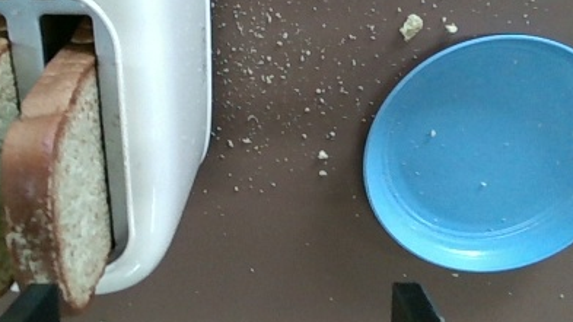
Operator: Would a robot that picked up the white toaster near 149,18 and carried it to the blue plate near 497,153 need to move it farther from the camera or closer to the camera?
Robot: Farther.
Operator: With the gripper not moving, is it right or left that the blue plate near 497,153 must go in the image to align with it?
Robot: Left.
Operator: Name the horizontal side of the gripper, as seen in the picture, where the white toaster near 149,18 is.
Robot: Left.
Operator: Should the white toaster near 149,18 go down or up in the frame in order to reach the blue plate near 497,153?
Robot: Down.
